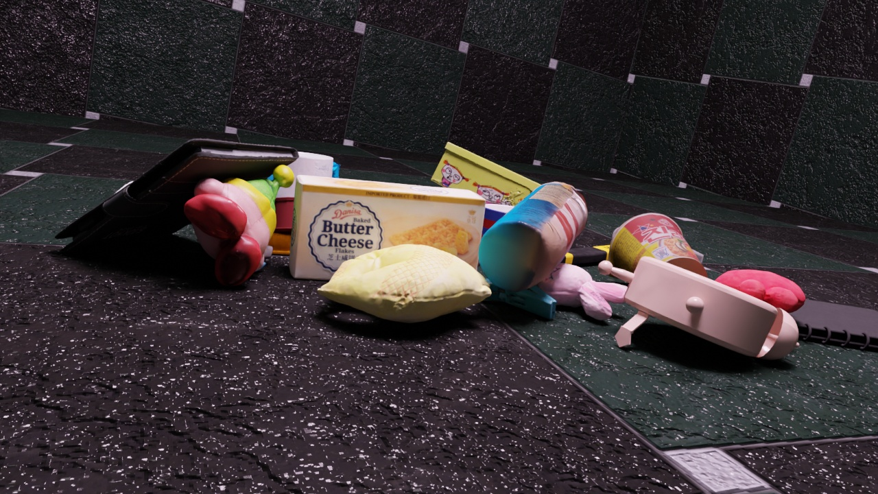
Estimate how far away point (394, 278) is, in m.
0.565
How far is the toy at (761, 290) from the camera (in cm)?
69.3
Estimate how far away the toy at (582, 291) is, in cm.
68.5
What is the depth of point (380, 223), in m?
0.672
